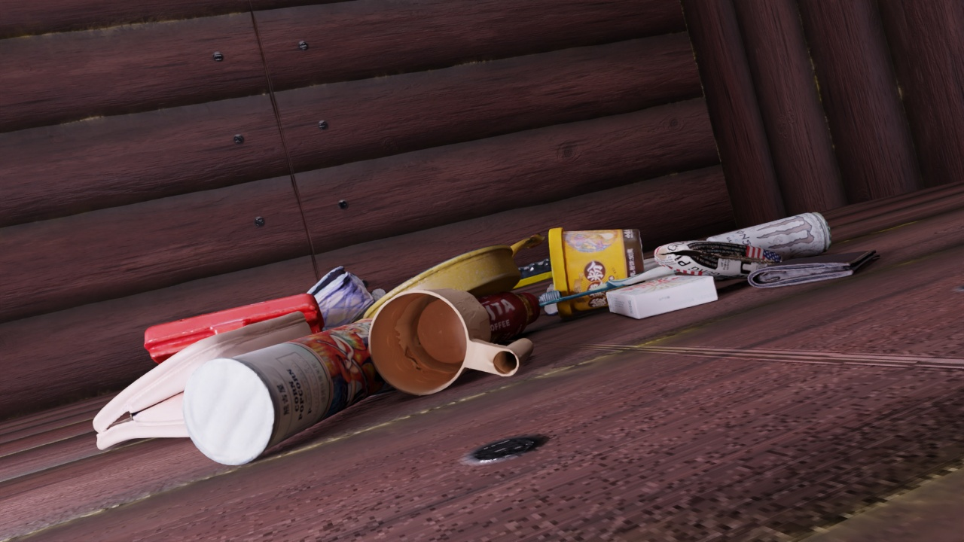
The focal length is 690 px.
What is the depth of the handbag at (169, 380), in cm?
72.9
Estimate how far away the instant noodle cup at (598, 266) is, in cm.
89.9
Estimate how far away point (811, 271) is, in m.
0.69
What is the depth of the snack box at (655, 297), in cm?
76.7
